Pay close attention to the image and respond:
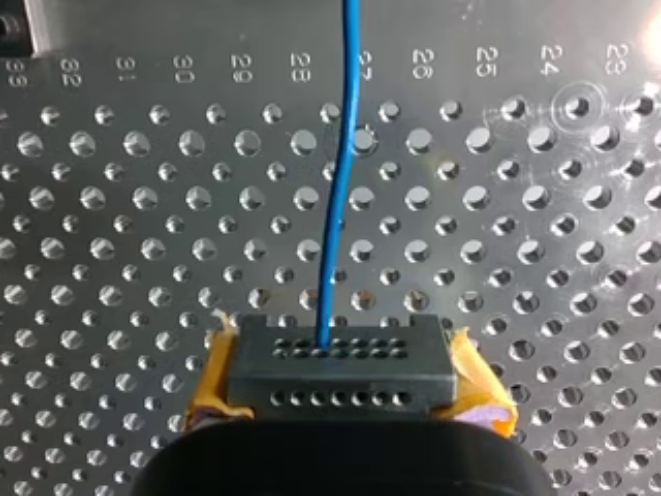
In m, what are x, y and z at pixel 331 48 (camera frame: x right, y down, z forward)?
(0.000, -0.065, 0.205)

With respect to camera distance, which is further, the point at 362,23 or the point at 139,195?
the point at 139,195

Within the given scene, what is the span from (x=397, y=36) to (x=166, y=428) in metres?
0.18

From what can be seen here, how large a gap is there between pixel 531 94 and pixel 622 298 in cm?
8.2

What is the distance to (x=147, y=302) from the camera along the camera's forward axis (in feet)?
0.81

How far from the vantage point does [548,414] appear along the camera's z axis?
0.817 ft

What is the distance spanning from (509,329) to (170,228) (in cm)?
13.3

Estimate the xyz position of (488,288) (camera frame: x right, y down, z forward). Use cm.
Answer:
(5.8, 1.5, 23.0)

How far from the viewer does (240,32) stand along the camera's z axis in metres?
0.21

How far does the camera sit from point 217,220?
23.1 centimetres

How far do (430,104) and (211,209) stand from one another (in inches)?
3.41

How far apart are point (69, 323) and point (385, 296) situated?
0.13 m

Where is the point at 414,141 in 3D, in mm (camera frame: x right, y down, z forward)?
(29, -36, 214)

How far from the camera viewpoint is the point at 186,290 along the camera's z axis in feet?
0.79

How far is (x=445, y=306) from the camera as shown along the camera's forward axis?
0.23 metres

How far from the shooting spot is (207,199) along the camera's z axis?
228 millimetres

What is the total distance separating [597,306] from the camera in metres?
0.23

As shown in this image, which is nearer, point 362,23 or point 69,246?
point 362,23

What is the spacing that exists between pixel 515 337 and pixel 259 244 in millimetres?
103

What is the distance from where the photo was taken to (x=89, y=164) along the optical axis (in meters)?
0.23
